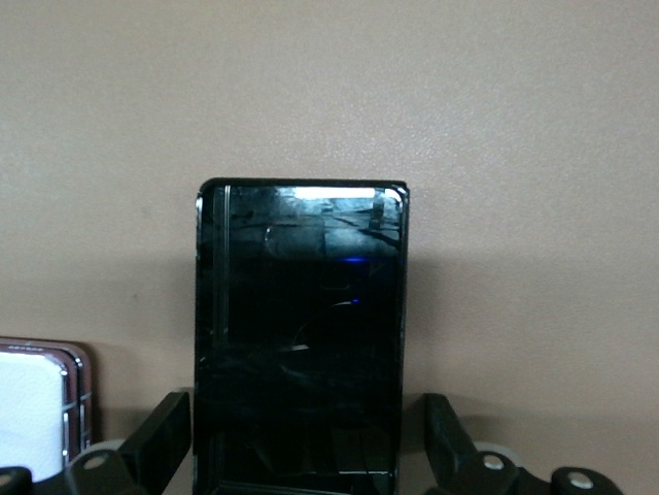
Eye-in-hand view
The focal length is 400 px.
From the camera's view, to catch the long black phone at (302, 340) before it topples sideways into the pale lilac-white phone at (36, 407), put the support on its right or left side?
left
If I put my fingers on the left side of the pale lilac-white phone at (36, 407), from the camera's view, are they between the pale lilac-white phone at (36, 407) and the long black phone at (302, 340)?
no
